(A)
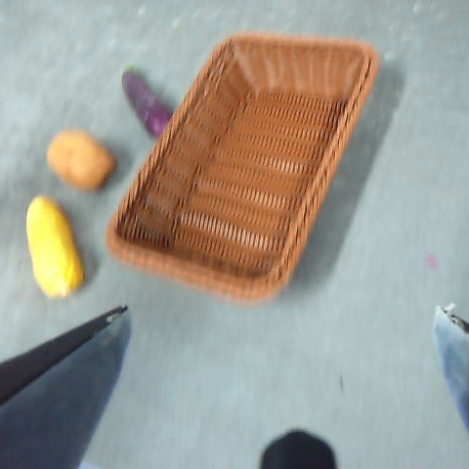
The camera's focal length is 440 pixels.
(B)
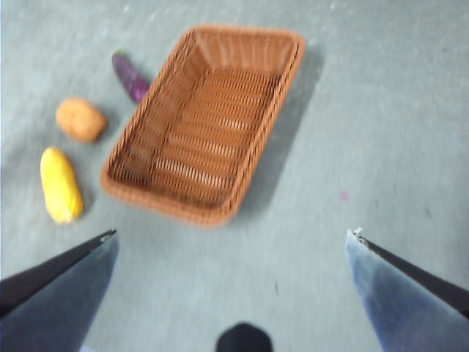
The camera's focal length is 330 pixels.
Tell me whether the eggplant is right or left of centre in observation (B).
Left
